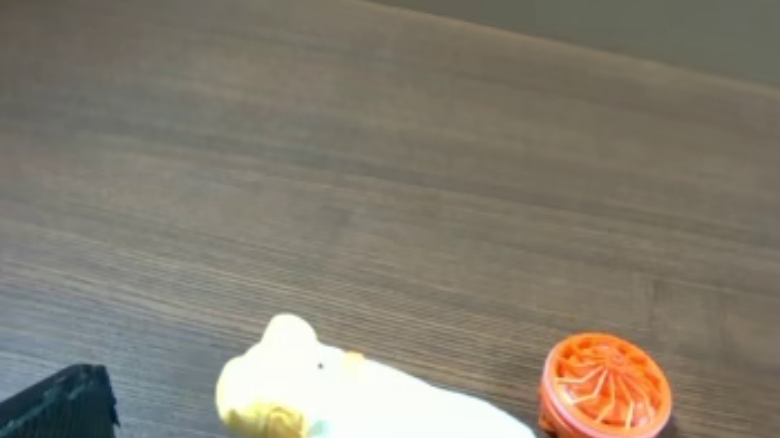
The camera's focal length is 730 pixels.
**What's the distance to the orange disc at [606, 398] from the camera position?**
283 millimetres

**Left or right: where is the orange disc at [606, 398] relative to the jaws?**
right

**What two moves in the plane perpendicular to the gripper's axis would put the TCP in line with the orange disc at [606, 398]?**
55 millimetres to the right, 142 millimetres down

